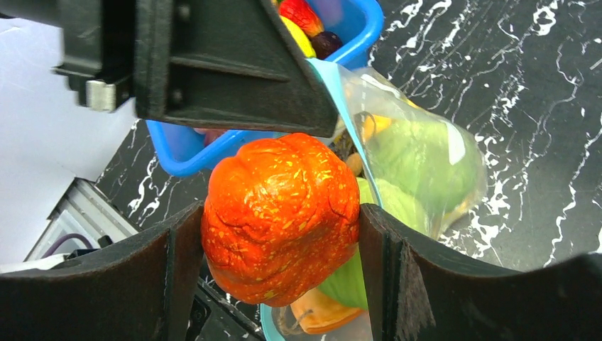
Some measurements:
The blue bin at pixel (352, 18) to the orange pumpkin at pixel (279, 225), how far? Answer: Approximately 0.346 metres.
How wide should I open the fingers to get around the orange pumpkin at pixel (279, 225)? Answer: 0.065 metres
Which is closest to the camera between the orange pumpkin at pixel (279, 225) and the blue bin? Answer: That would be the orange pumpkin.
